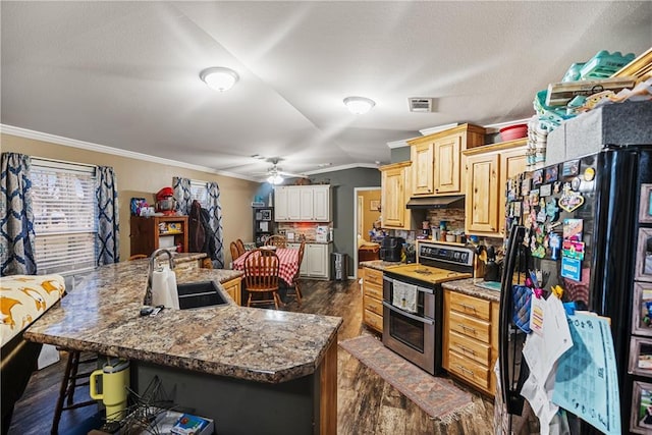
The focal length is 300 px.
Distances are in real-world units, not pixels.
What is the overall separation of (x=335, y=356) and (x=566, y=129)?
4.15 ft

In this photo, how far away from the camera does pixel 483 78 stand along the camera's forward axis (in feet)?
6.48

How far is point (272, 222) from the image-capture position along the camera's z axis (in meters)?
7.14

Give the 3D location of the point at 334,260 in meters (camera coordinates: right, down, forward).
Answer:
(0.19, 0.95, 6.53)

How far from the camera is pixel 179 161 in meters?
4.81

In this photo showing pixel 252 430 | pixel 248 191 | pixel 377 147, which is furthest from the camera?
pixel 248 191

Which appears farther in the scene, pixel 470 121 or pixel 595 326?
pixel 470 121

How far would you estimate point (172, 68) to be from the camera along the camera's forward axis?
187 cm

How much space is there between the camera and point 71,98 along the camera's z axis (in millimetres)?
2227

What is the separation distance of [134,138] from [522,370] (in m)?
3.96

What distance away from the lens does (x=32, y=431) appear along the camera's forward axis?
1.98m

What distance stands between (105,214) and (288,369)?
3795 millimetres

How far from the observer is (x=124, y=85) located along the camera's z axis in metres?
2.06

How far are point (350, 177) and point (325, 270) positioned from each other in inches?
83.8

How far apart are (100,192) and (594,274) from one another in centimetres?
447

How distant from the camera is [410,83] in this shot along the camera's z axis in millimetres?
2092

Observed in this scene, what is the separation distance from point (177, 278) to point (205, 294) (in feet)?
1.61

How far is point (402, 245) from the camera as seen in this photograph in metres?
3.74

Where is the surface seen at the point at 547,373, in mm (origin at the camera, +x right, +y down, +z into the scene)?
(714, 502, 952)

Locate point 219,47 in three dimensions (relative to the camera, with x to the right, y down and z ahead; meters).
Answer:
(-0.60, -0.96, 1.66)

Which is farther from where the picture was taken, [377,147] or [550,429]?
[377,147]

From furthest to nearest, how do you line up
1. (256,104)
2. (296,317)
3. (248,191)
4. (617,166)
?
(248,191) → (256,104) → (296,317) → (617,166)
